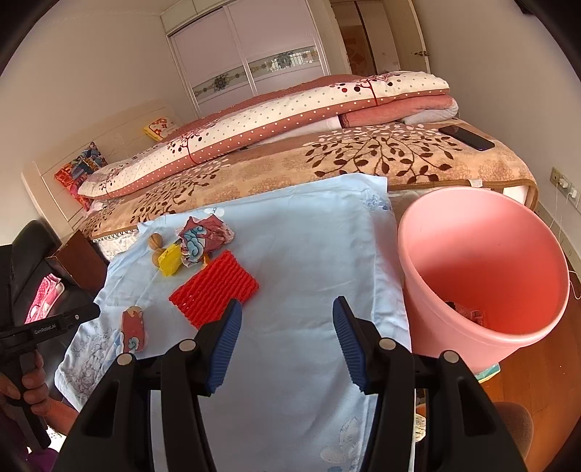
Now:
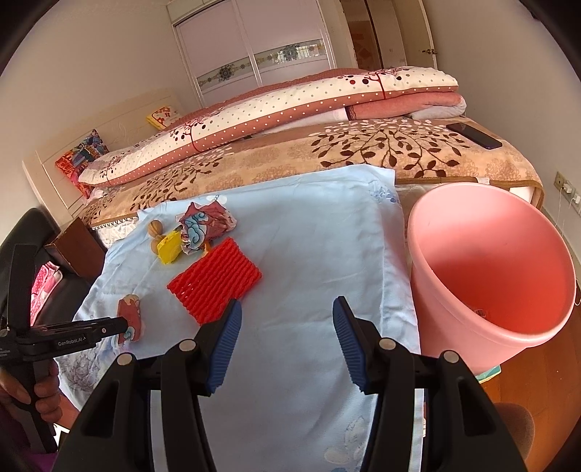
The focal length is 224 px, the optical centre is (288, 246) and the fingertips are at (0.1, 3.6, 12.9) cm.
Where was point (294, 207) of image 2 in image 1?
[289, 218]
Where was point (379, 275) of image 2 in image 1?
[370, 282]
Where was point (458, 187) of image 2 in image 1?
[450, 191]
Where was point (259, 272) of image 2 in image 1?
[256, 283]
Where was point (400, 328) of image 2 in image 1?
[391, 332]
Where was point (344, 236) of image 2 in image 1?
[338, 244]
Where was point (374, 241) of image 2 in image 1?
[366, 249]
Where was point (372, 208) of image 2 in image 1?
[364, 216]
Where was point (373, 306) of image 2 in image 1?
[364, 312]
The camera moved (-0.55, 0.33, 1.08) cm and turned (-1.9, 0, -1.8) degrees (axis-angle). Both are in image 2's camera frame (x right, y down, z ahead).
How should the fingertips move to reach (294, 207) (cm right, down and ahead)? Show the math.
In image 1: (289, 218)
Lens distortion: small
Without the rotation = (289, 218) rotated by (1.9, 0, 1.8) degrees = (290, 210)
Parallax in x = 290 - 294 = -4 px, too small to triangulate
Depth by eye ≈ 32.9 cm
Right of the camera = (x - centre x) * depth / focal length = (294 - 288) * 32.9 / 224 = 0.9 cm
Down from the camera = (y - centre y) * depth / focal length = (207 - 246) * 32.9 / 224 = -5.7 cm
Offset = (right, down, depth) - fingertips = (0.9, -5.7, 32.9) - (0.1, 3.6, 12.9) = (0.8, -9.3, 20.0) cm
Would closing now pinch that exact spot? no
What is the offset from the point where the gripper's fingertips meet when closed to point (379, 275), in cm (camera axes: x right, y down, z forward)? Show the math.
In image 1: (370, 282)
Lens distortion: too large to triangulate
Depth by eye ≈ 19.4 cm
Right of the camera ≈ 8.4 cm
Down from the camera ≈ 2.6 cm
Offset = (right, down, depth) - fingertips = (8.4, 2.6, 19.4) - (0.1, 3.6, 12.9) = (8.3, -1.0, 6.5) cm
Would closing now pinch that exact spot? no
